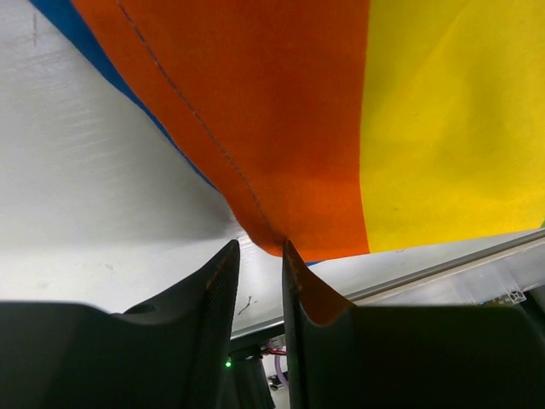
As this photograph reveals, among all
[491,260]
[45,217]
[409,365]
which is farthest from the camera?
[491,260]

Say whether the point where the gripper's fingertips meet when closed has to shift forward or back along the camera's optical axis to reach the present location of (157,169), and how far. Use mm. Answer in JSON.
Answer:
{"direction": "back", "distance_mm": 44}

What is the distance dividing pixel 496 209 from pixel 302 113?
0.136 m

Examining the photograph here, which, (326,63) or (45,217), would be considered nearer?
(326,63)

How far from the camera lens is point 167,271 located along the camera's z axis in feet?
0.547

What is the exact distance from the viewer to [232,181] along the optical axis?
0.390 feet

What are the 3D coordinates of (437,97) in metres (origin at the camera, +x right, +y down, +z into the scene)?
(0.052, -0.035, 0.105)

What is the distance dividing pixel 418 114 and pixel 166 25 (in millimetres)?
81

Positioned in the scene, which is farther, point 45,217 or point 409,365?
point 45,217

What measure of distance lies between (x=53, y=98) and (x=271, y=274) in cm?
16.3

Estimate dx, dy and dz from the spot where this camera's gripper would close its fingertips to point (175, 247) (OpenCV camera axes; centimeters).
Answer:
(-3.7, 0.1, 0.0)

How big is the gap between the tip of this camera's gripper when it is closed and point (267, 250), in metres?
0.015

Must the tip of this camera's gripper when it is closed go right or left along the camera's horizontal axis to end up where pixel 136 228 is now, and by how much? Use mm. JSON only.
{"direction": "left", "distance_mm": 46}

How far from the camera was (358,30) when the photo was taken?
0.081m

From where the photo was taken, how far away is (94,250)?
13.3 cm

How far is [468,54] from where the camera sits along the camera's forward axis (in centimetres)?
9.4

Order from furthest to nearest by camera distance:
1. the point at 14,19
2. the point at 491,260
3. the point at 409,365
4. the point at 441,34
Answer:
the point at 491,260, the point at 441,34, the point at 14,19, the point at 409,365

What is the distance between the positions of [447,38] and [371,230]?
3.91 inches

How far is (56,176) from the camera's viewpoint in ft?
0.314

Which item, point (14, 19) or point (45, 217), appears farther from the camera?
point (45, 217)

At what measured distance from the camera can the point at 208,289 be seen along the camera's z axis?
0.292 feet

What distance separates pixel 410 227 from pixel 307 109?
105 mm

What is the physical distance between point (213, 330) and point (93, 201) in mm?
58

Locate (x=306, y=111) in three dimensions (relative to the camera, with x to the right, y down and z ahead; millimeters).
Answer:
(10, -28, 99)

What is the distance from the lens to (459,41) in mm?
89

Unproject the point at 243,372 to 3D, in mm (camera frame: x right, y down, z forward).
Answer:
(-28, 161, 324)

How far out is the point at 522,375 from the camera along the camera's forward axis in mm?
30
